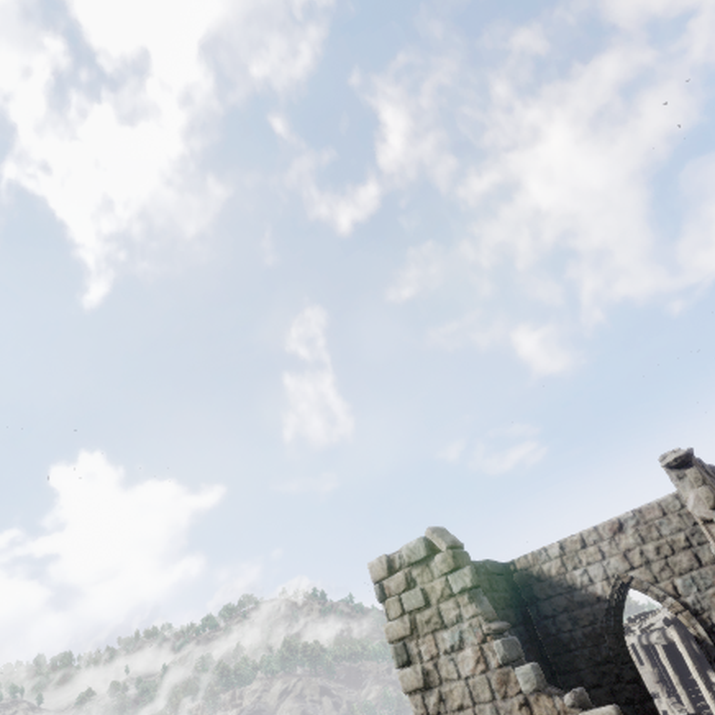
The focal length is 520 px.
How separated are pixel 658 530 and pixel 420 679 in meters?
7.01

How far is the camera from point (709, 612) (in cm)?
1168

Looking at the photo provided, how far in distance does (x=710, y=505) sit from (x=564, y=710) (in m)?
3.99

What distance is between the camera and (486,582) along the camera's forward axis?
1322 centimetres

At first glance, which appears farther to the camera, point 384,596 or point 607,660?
point 607,660

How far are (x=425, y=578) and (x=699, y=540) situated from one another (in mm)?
6716

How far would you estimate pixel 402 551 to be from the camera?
34.3 ft

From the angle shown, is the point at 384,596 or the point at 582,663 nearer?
the point at 384,596

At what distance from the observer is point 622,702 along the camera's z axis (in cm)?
1211

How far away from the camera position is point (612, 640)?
12569 mm

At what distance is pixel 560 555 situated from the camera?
13.9 metres

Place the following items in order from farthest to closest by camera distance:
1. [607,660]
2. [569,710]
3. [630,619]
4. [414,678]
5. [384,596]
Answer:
[630,619]
[607,660]
[384,596]
[414,678]
[569,710]

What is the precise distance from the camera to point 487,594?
13.0m

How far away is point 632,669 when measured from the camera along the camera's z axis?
12271 millimetres

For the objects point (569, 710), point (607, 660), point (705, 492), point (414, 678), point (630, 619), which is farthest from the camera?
point (630, 619)

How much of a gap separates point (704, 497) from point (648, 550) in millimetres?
4629

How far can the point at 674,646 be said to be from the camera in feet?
88.9

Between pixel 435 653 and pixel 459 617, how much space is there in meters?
0.84

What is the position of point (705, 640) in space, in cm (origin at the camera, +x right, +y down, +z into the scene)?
(741, 616, 1152)

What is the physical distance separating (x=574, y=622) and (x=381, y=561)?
604cm

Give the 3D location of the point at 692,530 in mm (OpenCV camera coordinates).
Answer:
(7563, 4048, 12321)

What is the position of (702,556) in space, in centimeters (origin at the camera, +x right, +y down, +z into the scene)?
(763, 455, 1206)

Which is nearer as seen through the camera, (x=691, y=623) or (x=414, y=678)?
(x=414, y=678)
